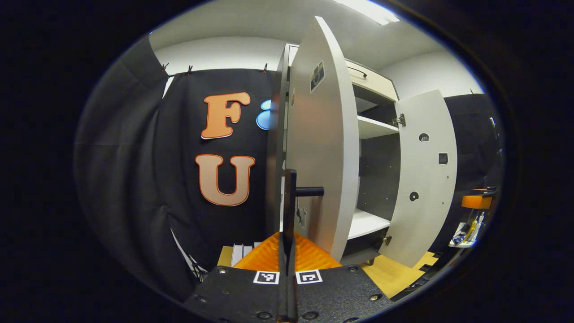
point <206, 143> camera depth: 14.1in.
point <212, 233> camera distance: 14.4in.
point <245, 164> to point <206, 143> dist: 5.2in.
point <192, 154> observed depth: 13.7in.
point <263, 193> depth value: 15.6in.
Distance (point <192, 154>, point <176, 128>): 4.3in.
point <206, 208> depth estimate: 14.2in.
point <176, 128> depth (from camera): 12.9in.
